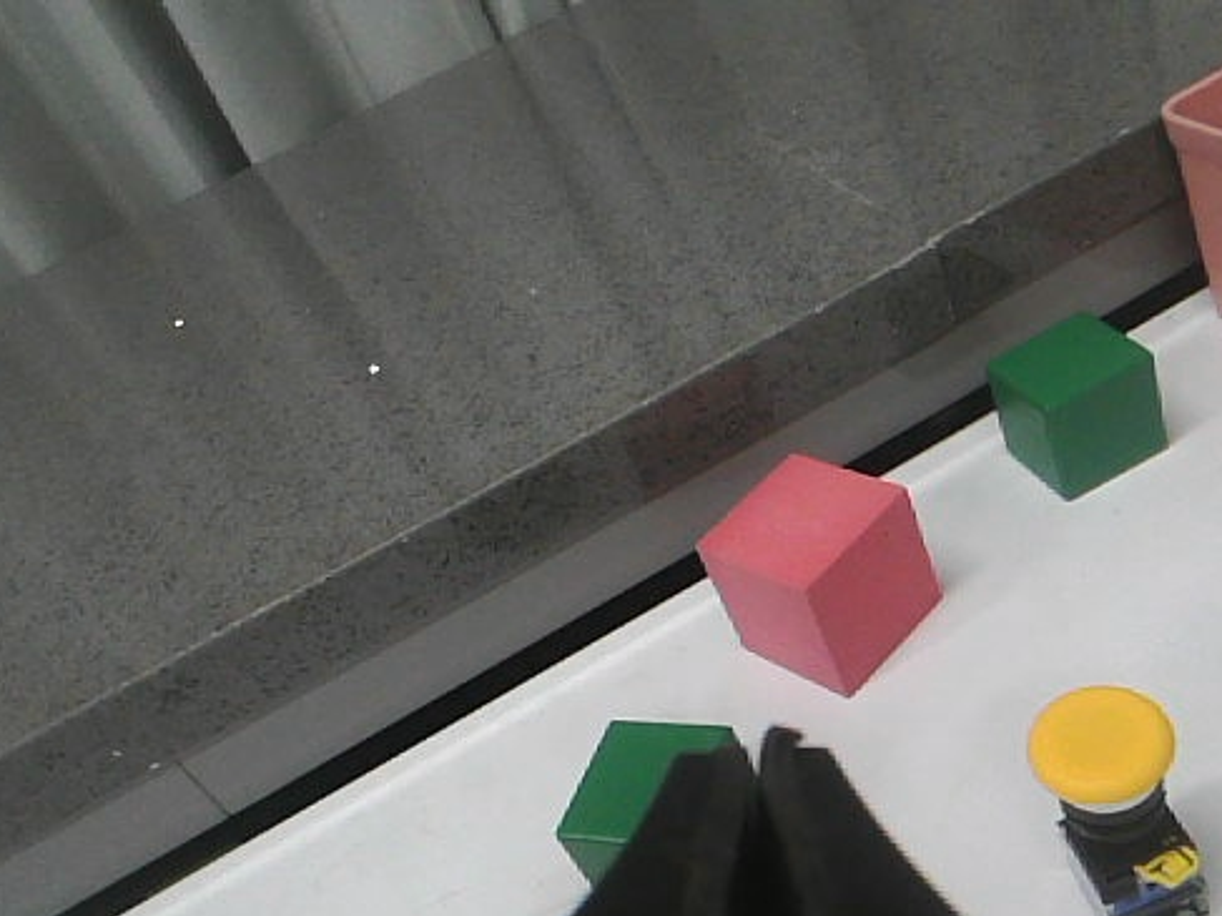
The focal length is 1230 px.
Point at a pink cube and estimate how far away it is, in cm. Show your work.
Pixel: (816, 563)
Endpoints: (751, 494), (900, 643)
Apparent span = √((900 − 751)² + (643 − 494)²) = 211 px
Actual span ≈ 8.2 cm
Distance = focal length × actual span ÷ apparent span = 1230 × 8.2 ÷ 211 = 47.8 cm
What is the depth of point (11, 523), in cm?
62.3
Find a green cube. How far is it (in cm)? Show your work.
Pixel: (1075, 390)
Endpoints: (1006, 445), (1152, 361)
Apparent span = √((1152 − 1006)² + (445 − 361)²) = 168 px
Actual span ≈ 7.1 cm
Distance = focal length × actual span ÷ apparent span = 1230 × 7.1 ÷ 168 = 52.0 cm
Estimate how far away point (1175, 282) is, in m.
0.583
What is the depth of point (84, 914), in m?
0.527
